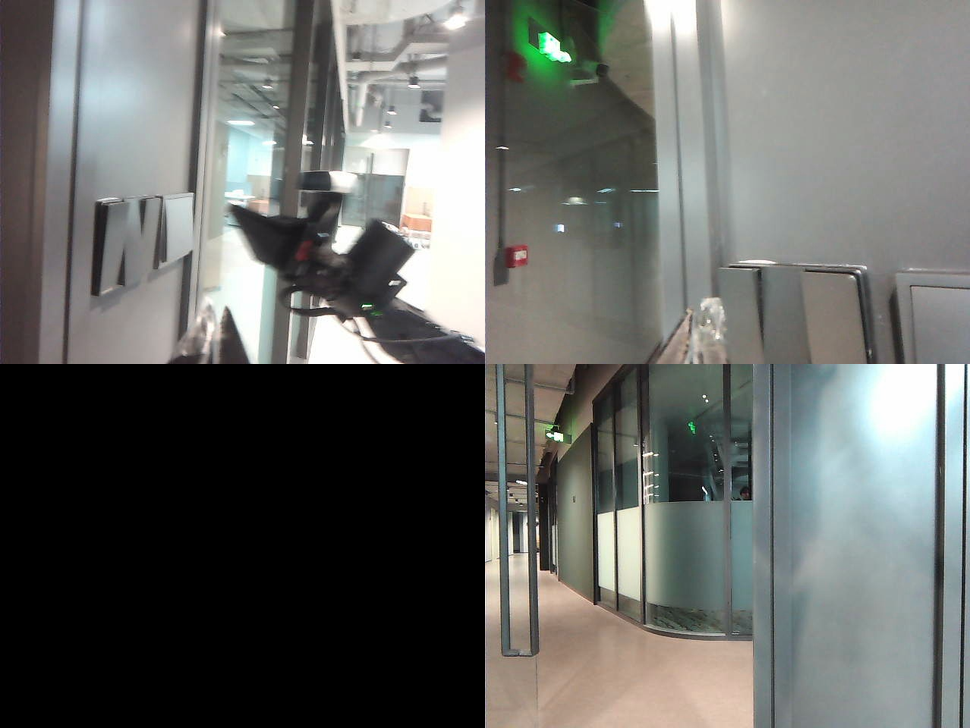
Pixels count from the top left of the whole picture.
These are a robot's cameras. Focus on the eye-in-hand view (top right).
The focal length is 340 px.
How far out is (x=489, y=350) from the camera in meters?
1.36

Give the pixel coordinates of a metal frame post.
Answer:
[683,151]

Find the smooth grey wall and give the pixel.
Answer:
(840,136)
